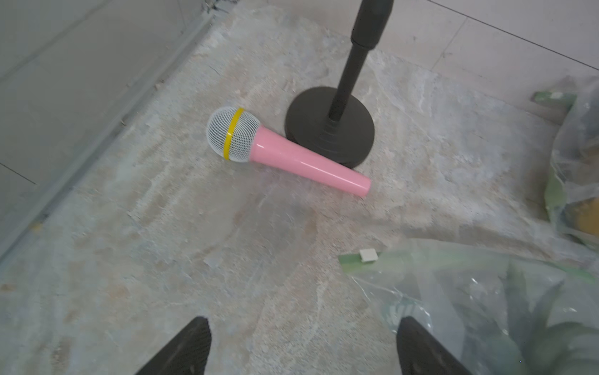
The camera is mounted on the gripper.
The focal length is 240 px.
**Question:** What's the spatial distance between the spot at column 288, row 224 and the spot at column 387, row 121 in m? Roughly is fine.
**Answer:** roughly 0.19 m

**Question:** How far apart, point to point, are the spot at column 126, row 33 and the spot at column 432, row 111 in m? Roughly is fine.
**Answer:** The distance is about 0.40 m.

**Question:** Which is at less depth: the spot at column 432, row 111 or the spot at column 126, row 33?
**Answer:** It's the spot at column 126, row 33.

**Question:** Tell me the distance from the viewpoint to the spot at column 288, row 224. Measure in m. Roughly is fine.
**Answer:** Estimated at 0.24 m.

**Question:** Depth of the spot at column 314, row 115 from the viewer in m? Roughly is fine.
**Answer:** That's 0.28 m.

**Question:** Estimate the distance from the camera to the spot at column 237, row 67. Measure in m. Roughly is fine.
**Answer:** 0.31 m, roughly.

